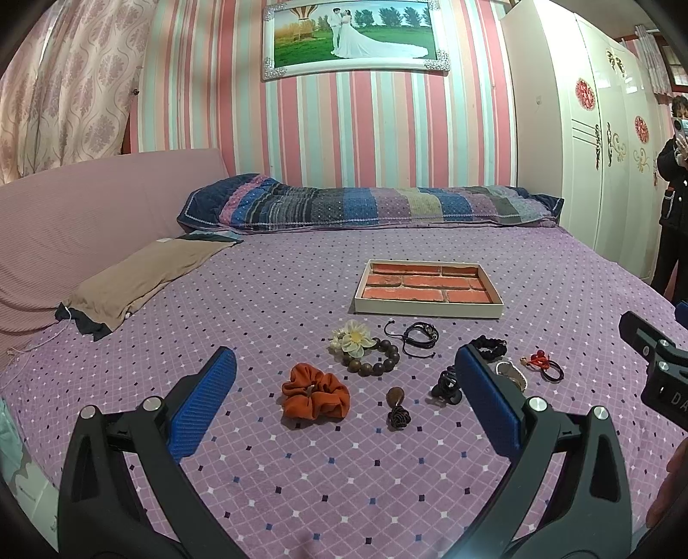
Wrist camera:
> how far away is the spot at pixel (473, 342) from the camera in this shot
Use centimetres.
43.6 centimetres.
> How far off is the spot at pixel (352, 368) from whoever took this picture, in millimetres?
413 millimetres.
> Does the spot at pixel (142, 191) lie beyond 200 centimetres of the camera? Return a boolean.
False
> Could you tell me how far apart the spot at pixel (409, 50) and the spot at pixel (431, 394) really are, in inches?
82.3 inches.
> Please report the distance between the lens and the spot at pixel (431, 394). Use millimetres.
350 millimetres.
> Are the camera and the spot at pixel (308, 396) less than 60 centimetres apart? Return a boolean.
True
